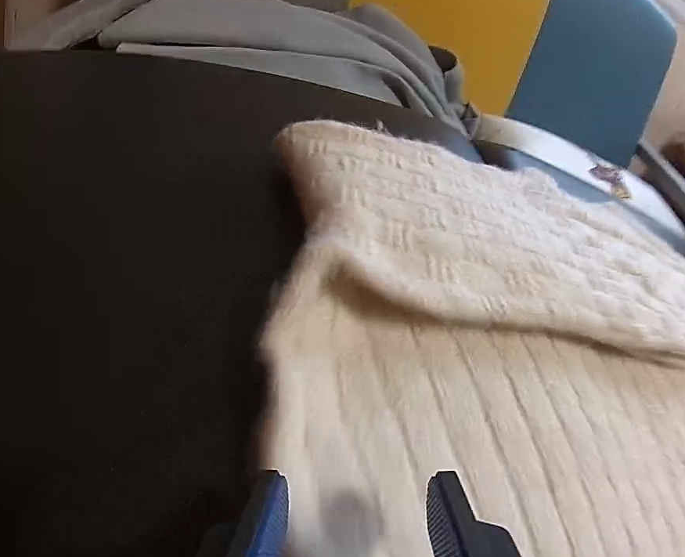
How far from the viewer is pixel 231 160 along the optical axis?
0.932 ft

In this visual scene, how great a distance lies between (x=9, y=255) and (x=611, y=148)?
117.7cm

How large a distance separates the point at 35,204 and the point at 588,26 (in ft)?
3.522

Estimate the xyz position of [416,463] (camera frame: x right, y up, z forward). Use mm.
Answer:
(25, -60, 149)

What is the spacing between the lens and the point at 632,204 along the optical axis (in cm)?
76.3

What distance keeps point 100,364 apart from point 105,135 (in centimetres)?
18.0

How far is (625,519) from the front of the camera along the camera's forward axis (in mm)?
153

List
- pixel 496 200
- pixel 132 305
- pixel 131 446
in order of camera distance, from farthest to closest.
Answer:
pixel 496 200, pixel 132 305, pixel 131 446

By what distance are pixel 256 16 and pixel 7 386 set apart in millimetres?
680

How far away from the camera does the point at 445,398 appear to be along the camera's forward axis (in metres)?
0.172

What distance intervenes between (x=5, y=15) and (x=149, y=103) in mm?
1102

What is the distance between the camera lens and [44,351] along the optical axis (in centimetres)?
15.5

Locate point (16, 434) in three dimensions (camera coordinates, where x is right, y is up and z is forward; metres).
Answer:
(-0.110, -0.047, 0.129)

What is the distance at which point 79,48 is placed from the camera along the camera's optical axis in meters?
0.547

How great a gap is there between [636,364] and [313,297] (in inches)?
7.18

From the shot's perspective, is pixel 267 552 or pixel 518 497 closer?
pixel 267 552

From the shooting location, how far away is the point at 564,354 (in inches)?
8.36

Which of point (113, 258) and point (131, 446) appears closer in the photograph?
point (131, 446)

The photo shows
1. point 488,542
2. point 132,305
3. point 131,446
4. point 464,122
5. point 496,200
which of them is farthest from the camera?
point 464,122

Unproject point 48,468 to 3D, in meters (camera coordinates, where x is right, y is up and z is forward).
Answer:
(-0.095, -0.056, 0.125)

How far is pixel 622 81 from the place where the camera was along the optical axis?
3.022ft

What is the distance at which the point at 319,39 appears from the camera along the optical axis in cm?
66.0

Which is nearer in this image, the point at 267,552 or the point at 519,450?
the point at 267,552
